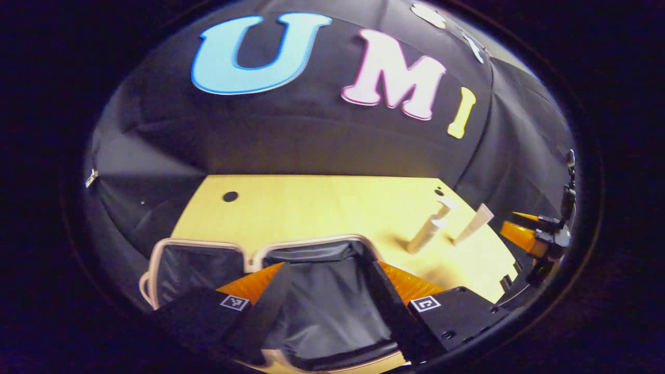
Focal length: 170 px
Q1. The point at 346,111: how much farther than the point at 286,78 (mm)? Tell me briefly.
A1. 125 millimetres farther.

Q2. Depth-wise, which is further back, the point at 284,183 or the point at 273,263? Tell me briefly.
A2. The more distant is the point at 284,183.

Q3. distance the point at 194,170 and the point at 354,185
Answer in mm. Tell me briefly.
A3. Approximately 619 millimetres.

